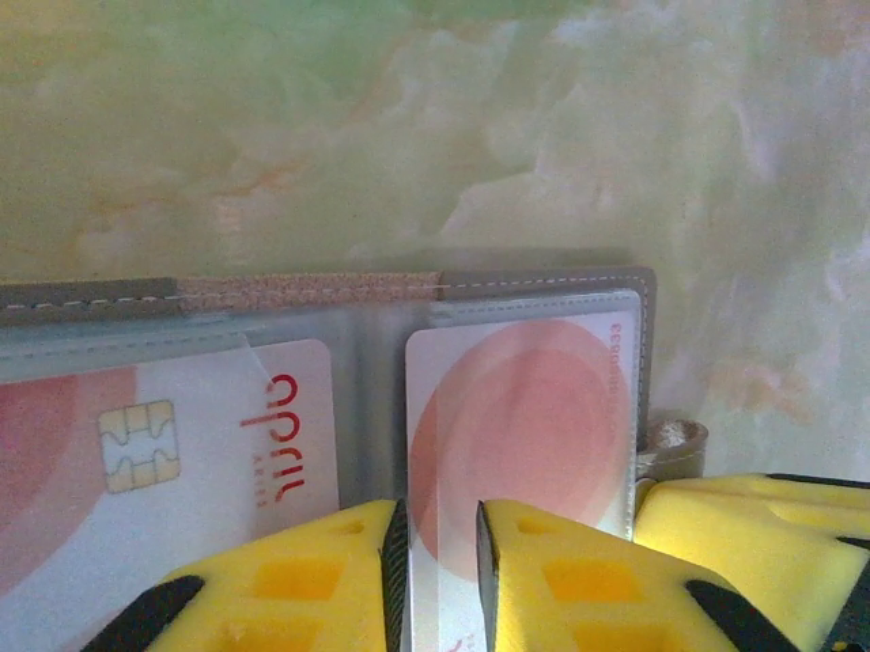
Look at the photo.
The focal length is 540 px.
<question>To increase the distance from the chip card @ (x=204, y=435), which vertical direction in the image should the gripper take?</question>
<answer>down</answer>
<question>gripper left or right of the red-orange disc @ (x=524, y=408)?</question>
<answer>left</answer>
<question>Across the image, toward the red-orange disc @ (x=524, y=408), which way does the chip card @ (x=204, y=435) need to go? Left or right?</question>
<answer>right</answer>
